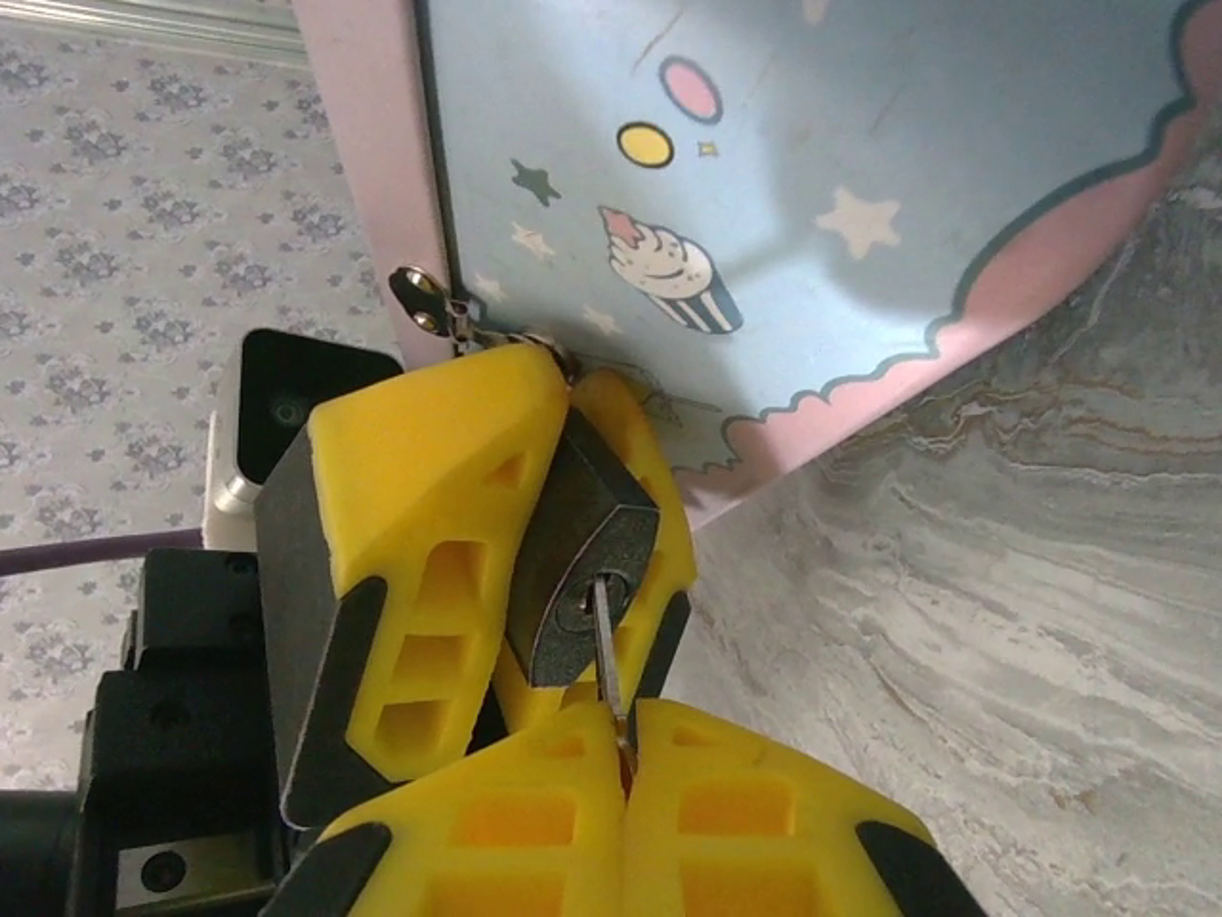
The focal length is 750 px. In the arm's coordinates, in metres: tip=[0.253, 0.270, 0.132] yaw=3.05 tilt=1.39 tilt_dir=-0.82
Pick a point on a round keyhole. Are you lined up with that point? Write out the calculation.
Round keyhole: at (581, 608)
Spot straight below the gripper: right of the picture
Error right in the picture ≈ -0.006 m
Error up in the picture ≈ 0.018 m
Picture right, in the arm's axes = (cos(yaw), sin(yaw)) = (cos(3.05), sin(3.05)) = (-0.996, 0.091)
Picture up, in the arm's axes = (-sin(yaw), cos(yaw)) = (-0.091, -0.996)
Move = error right × picture right + error up × picture up = -0.006 × (-0.996, 0.091) + 0.018 × (-0.091, -0.996) = (0.004, -0.018) m
Goal = tip + move = (0.253, 0.270) + (0.004, -0.018) = (0.257, 0.252) m
Distance to move = √(0.004² + (-0.018)²) = 0.018 m
Lined up (within 0.02 m)? 0.018 < 0.02, so yes
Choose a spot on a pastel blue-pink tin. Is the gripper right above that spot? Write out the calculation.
Pastel blue-pink tin: at (860, 191)
Spot straight below the gripper: right of the picture
Error right in the picture ≈ 0.049 m (as if seen from straight overhead; perspective puts the point's pixel left of the landing spot)
Error up in the picture ≈ 0.047 m
Picture right, in the arm's axes = (cos(yaw), sin(yaw)) = (cos(3.05), sin(3.05)) = (-0.996, 0.091)
Picture up, in the arm's axes = (-sin(yaw), cos(yaw)) = (-0.091, -0.996)
Move = error right × picture right + error up × picture up = 0.049 × (-0.996, 0.091) + 0.047 × (-0.091, -0.996) = (-0.053, -0.042) m
Goal = tip + move = (0.253, 0.270) + (-0.053, -0.042) = (0.200, 0.228) m
Distance to move = √((-0.053)² + (-0.042)²) = 0.068 m
Lined up (within 0.02 m)? 0.068 ≥ 0.02, so no
